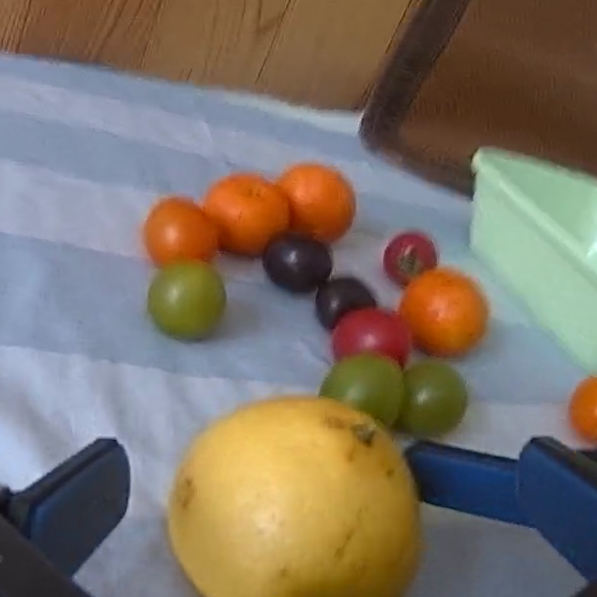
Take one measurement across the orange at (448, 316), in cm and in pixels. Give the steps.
Physical size: about 3.9 cm
Endpoints: (423, 273), (468, 350)
Apparent size = sqrt((468 - 423)^2 + (350 - 273)^2) = 89 px
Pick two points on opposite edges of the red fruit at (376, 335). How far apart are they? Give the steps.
Physical size: about 2.9 cm
Endpoints: (333, 332), (411, 339)
Apparent size = sqrt((411 - 333)^2 + (339 - 332)^2) = 78 px
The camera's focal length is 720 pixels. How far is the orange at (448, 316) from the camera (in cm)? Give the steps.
Distance = focal length * physical size / apparent size = 720 * 3.9 / 89 = 31.6 cm
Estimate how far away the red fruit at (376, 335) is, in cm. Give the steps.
Distance = focal length * physical size / apparent size = 720 * 2.9 / 78 = 26.8 cm
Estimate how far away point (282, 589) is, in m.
0.140
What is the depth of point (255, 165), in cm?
41.6
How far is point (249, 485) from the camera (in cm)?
14.6
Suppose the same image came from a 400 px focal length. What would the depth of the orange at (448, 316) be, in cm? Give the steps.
Distance = focal length * physical size / apparent size = 400 * 3.9 / 89 = 17.5 cm
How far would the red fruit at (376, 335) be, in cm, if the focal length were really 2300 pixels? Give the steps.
Distance = focal length * physical size / apparent size = 2300 * 2.9 / 78 = 85.5 cm
